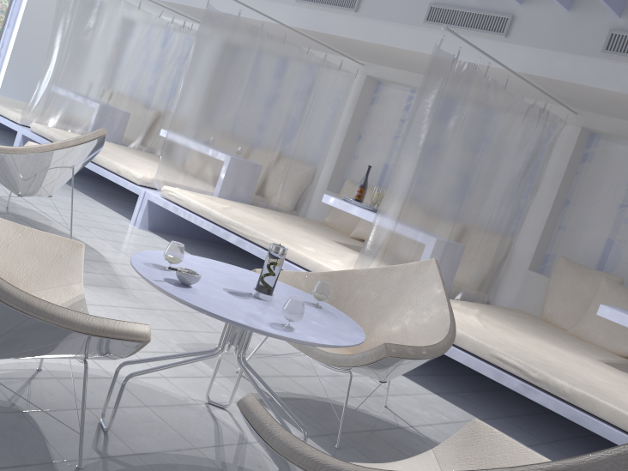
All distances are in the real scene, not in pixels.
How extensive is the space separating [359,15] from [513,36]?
1402mm

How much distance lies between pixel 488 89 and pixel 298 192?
9.01 ft

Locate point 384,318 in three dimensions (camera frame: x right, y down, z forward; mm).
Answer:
(323, 380, 3527)

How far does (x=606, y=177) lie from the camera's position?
5967 millimetres

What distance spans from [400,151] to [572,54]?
141 cm

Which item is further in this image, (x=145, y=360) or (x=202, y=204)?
(x=202, y=204)

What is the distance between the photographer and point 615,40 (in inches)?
189

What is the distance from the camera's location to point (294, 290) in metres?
2.89

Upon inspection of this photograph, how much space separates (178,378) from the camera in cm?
311

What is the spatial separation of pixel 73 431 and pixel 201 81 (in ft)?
13.5

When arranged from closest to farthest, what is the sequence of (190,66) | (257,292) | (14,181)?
(257,292) < (14,181) < (190,66)

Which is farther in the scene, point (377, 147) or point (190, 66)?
point (377, 147)

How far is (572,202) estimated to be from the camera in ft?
20.0

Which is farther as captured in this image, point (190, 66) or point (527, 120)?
point (190, 66)

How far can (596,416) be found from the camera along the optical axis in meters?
3.71

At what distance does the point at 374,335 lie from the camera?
349 cm

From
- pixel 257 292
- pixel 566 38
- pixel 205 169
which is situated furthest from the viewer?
pixel 205 169

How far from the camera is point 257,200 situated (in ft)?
22.9

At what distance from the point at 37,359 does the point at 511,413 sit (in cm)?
278

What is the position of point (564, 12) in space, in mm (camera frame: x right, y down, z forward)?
(1660, -1478, 5060)

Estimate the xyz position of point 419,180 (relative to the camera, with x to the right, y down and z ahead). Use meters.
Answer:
(0.65, -0.34, 4.74)

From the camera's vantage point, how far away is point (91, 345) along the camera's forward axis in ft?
6.59

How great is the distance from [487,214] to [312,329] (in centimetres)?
330
